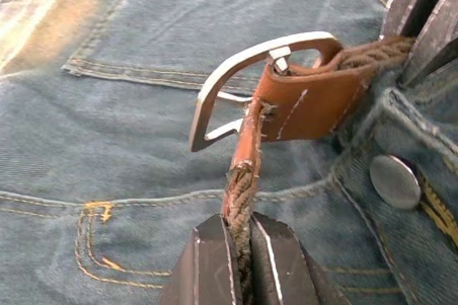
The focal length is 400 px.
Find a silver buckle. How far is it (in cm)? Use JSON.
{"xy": [280, 48], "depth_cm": 10.5}
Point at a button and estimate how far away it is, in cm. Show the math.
Position in the image: (394, 181)
Edge pixels: (372, 160), (417, 204)
Apparent size = √((417 - 372)² + (204 - 160)²) = 63 px
Physical size ≈ 1.9 cm
Depth = focal length · physical size / apparent size = 400 · 1.9 / 63 = 12.1 cm
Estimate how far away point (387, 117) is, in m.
0.111
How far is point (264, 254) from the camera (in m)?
0.075
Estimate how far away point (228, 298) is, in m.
0.065
